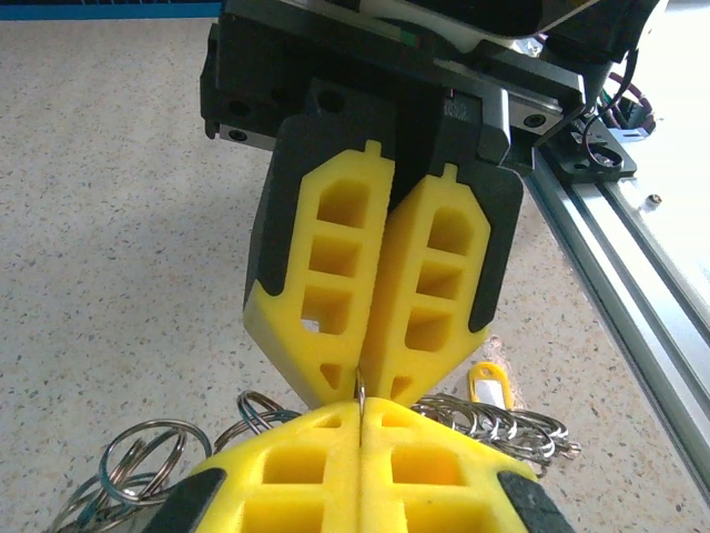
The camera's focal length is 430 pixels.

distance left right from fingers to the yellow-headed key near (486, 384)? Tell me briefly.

Roughly 7.2 cm to the right.

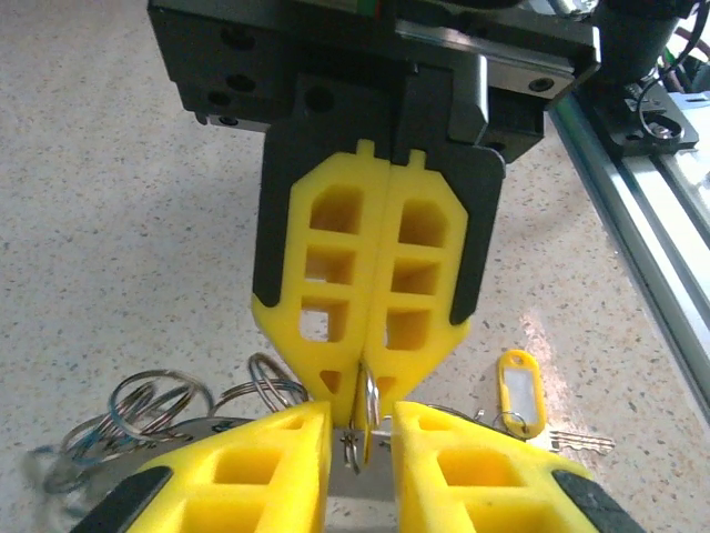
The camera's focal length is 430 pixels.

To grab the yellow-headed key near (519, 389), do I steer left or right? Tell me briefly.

Right for the yellow-headed key near (519, 389).

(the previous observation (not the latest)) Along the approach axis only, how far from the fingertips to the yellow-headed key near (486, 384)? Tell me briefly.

About 12.3 cm, forward only.

